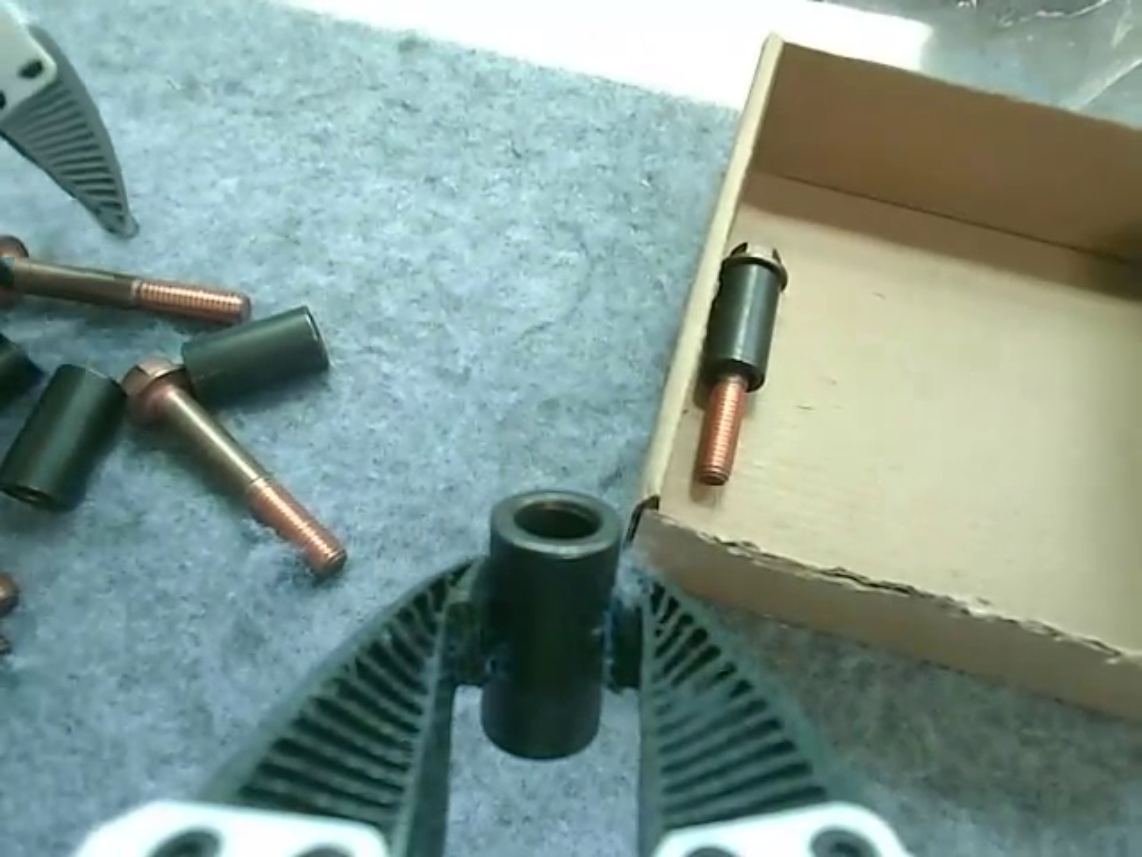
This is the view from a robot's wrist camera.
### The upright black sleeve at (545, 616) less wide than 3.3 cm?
yep

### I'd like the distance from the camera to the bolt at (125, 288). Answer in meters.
0.226 m

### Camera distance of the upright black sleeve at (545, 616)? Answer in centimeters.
11.5 cm

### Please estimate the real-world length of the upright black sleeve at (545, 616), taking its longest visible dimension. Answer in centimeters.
4.1 cm

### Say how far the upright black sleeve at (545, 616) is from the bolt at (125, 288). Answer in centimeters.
17.9 cm

